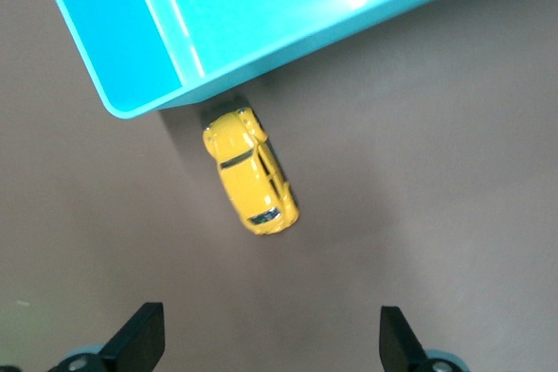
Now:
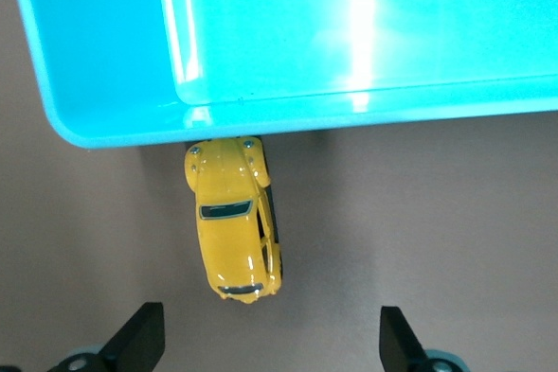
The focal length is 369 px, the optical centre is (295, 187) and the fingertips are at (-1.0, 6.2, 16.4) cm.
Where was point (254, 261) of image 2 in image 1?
[271, 198]
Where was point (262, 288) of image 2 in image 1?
[280, 212]
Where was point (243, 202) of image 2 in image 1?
[247, 151]
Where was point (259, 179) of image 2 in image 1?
[257, 135]
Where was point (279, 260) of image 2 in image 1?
[291, 193]
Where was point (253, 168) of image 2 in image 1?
[250, 126]
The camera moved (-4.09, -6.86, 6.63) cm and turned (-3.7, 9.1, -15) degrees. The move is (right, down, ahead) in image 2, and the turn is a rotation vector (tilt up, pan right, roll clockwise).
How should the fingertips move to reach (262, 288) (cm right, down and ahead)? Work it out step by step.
Match in image 1: (280, 212)
Lens distortion: small
With the camera's turn undone = (280, 212) rotated by (3.7, -9.1, 15) degrees = (218, 176)
Disparity in y = 176 − 288 = -112 px
Pixels from centre = 176 − 187 = -11 px
Depth = (focal length × move down − pixels from centre × move ahead) / disparity = (369 × (-6.86) − (-11) × 6.63) / (-112) = (-2531.34 − (-72.93)) / (-112) = -2458.41 / (-112) = 22.0 cm
Right of the camera = (x − centre x) × depth / focal length = (262 − 295) × 22.0 / 369 = -2.0 cm
Down from the camera = (y − centre y) × depth / focal length = (288 − 187) × 22.0 / 369 = 6.0 cm
From the fingertips = (right, down, depth) − fingertips = (-2.0, 6.0, 22.0) − (-1.0, 6.2, 16.4) = (-1.0, -0.2, 5.6) cm
Between the fingers? no
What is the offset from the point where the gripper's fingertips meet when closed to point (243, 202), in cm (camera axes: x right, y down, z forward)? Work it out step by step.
Match in image 1: (247, 151)
Lens distortion: small
With the camera's turn undone = (247, 151) rotated by (3.7, -9.1, 15) degrees = (200, 106)
Disparity in y = 106 − 202 = -96 px
Pixels from centre = 106 − 187 = -81 px
Depth = (focal length × move down − pixels from centre × move ahead) / disparity = (369 × (-6.86) − (-81) × 6.63) / (-96) = (-2531.34 − (-537.03)) / (-96) = -1994.31 / (-96) = 20.8 cm
Right of the camera = (x − centre x) × depth / focal length = (243 − 295) × 20.8 / 369 = -2.9 cm
Down from the camera = (y − centre y) × depth / focal length = (202 − 187) × 20.8 / 369 = 0.8 cm
From the fingertips = (right, down, depth) − fingertips = (-2.9, 0.8, 20.8) − (-1.0, 6.2, 16.4) = (-1.9, -5.4, 4.4) cm
Between the fingers? no
